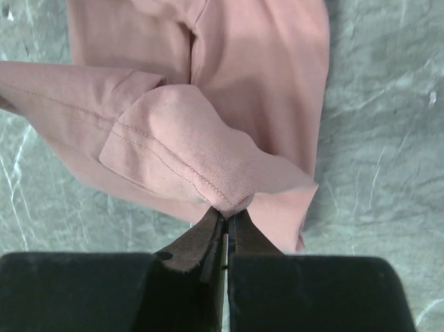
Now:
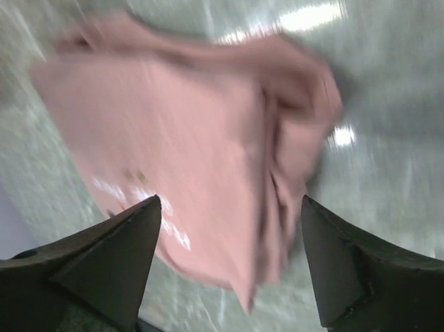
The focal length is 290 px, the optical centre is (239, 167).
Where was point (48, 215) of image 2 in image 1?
out of view
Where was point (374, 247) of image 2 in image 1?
on the gripper
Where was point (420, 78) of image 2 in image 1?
out of view
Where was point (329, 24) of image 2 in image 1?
out of view
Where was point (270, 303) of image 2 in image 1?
hidden
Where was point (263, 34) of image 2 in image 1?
out of view
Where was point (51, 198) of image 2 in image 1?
out of view
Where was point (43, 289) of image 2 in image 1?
on the gripper
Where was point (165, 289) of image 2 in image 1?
hidden
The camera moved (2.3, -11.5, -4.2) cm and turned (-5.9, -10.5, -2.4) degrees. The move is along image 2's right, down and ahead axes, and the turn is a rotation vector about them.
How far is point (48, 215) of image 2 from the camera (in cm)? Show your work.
Same point in image 1: out of view, so can't triangulate
Depth by eye ≈ 58.6 cm
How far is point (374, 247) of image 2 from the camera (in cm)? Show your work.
Same point in image 1: it moves with the camera, so can't triangulate
Depth by eye ≈ 8.2 cm
